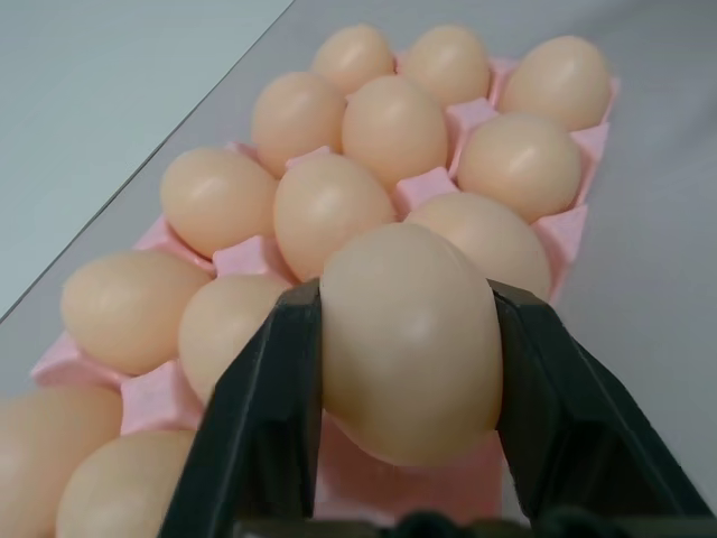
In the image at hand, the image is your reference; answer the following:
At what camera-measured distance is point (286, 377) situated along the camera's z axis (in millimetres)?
65

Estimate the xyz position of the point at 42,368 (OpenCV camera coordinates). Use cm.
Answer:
(-9.4, 2.9, 13.0)

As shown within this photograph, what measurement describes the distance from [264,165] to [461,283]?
0.385ft

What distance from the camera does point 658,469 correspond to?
0.191 feet

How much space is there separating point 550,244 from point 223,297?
9.1cm

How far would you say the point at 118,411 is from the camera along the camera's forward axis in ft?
0.402

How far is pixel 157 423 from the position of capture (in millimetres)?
110

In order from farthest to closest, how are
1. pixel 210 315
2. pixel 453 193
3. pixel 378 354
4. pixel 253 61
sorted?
pixel 253 61
pixel 453 193
pixel 210 315
pixel 378 354

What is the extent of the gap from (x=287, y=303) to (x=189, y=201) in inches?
3.07

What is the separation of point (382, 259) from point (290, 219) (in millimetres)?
52

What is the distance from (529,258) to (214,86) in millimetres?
245

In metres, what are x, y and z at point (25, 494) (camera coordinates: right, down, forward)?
(-0.082, 0.055, 0.107)

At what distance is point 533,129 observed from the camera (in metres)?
0.133

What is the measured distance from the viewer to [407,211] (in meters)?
0.140

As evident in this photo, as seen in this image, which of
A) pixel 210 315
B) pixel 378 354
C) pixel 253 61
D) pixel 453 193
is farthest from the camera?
pixel 253 61

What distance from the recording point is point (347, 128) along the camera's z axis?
0.159m

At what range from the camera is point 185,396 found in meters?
0.117

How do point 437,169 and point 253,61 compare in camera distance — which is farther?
point 253,61

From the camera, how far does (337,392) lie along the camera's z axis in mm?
83

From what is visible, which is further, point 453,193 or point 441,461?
point 453,193

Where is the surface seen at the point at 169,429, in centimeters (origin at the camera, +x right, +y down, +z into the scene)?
(-4.7, 4.0, 11.0)

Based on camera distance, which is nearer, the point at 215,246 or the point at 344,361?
the point at 344,361

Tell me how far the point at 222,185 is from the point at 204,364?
0.212ft
